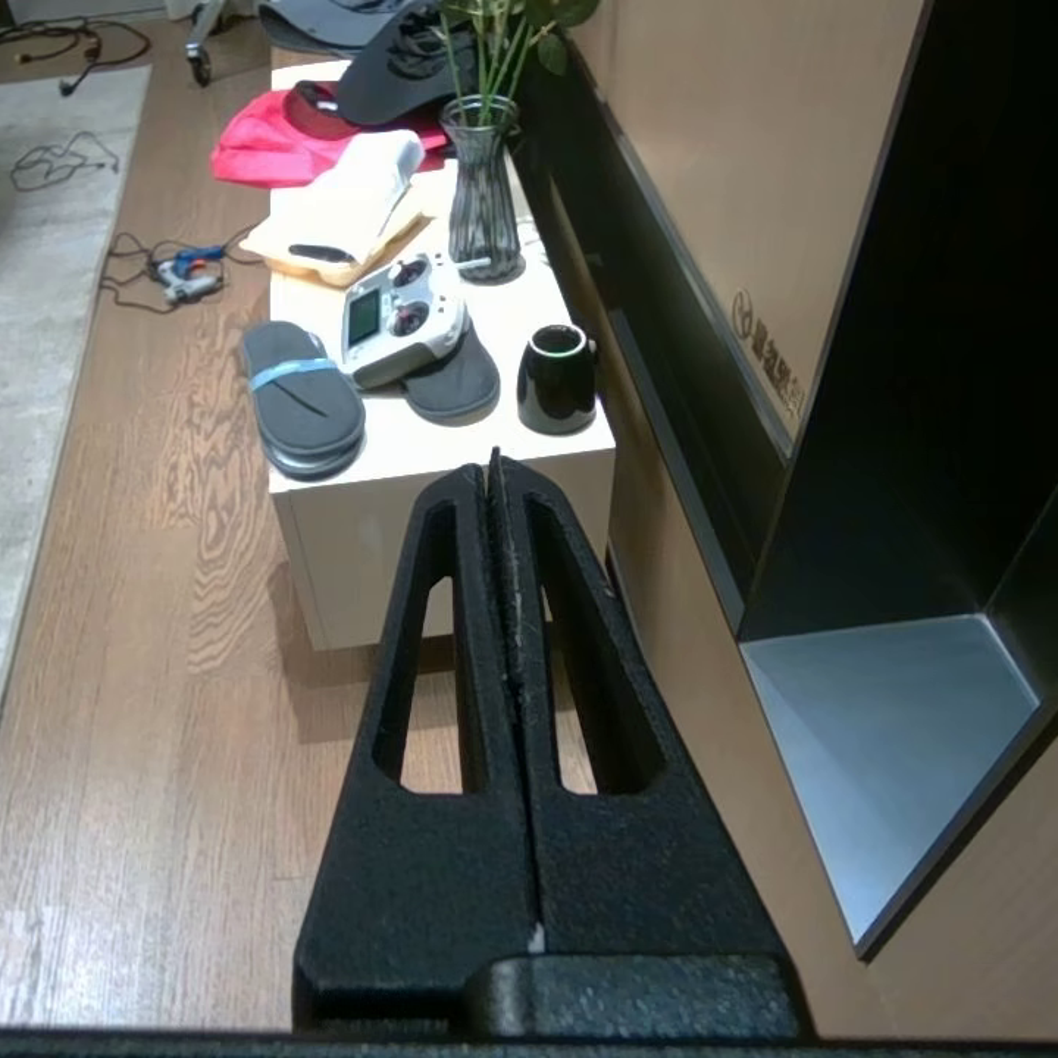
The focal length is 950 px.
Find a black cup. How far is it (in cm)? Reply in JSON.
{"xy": [556, 365], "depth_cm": 100.2}
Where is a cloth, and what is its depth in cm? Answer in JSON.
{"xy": [281, 144], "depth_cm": 152.2}
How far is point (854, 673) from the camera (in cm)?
83.7
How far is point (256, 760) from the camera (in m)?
1.256
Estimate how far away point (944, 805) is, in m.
0.752
